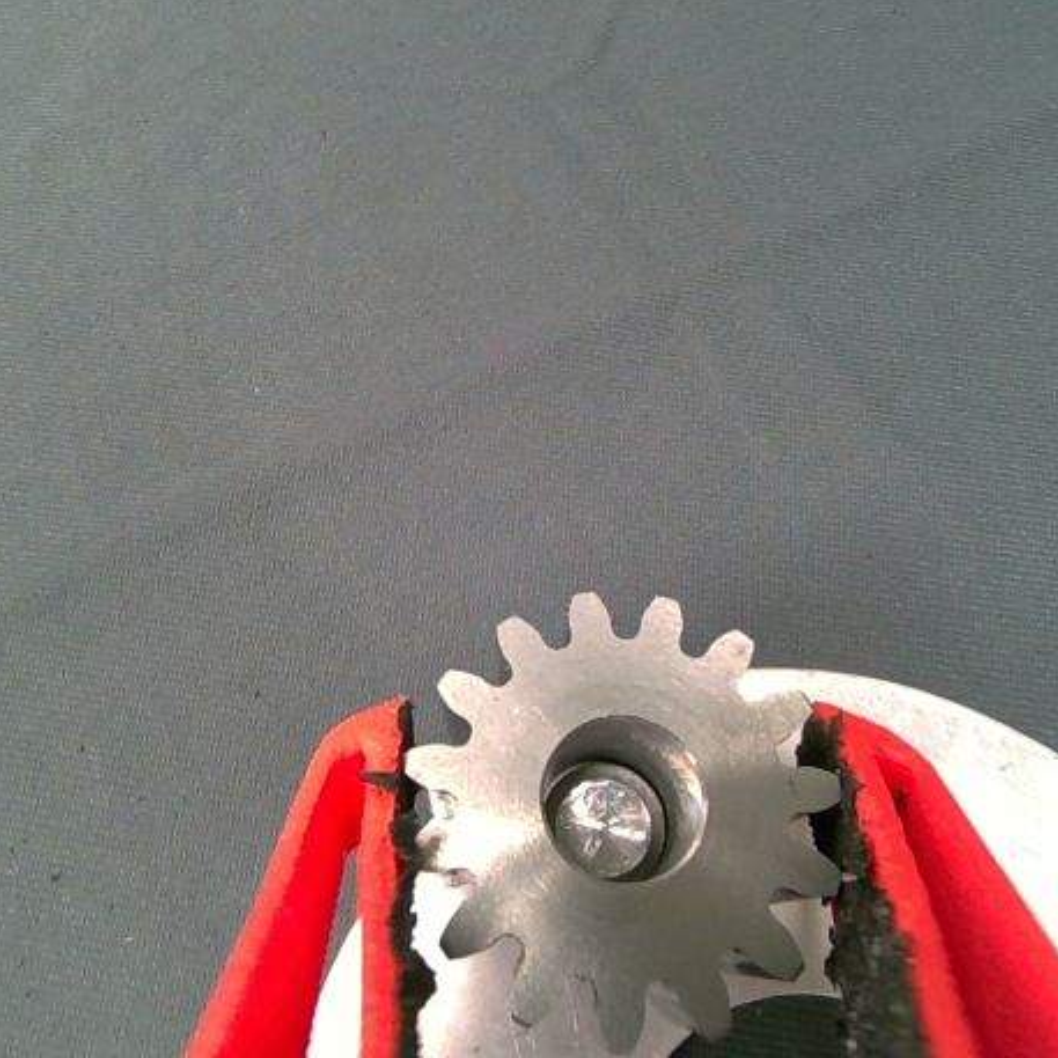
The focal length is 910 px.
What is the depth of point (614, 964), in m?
0.074
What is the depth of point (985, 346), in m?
0.160
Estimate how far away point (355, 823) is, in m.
0.079
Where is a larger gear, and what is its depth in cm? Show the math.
Location: (614, 746)
Edge pixels: (430, 858), (834, 778)
Apparent size = sqrt((834 - 430)**2 + (858 - 778)**2) = 412 px
Real size ~ 3.7 cm
Depth = focal length * real size / apparent size = 910 * 3.7 / 412 = 8.2 cm
